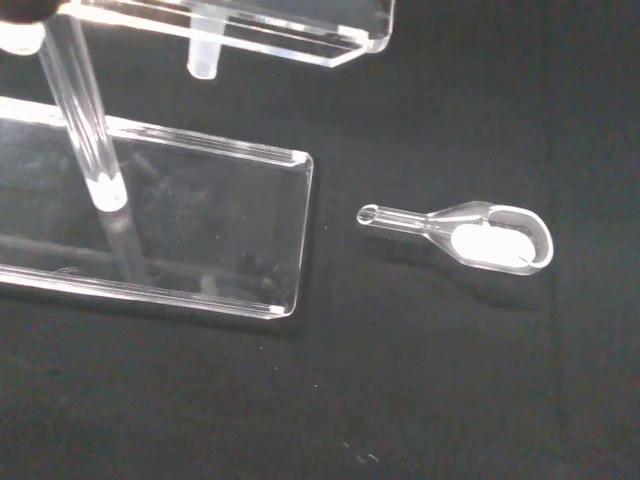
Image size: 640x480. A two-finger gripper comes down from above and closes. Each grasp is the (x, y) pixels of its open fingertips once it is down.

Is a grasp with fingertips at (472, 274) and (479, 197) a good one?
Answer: Yes

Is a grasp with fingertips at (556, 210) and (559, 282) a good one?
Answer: No

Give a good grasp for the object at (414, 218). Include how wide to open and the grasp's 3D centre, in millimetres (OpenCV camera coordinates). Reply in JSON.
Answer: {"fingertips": [[451, 261], [459, 192]], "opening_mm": 43, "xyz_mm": [73, -8, 337]}

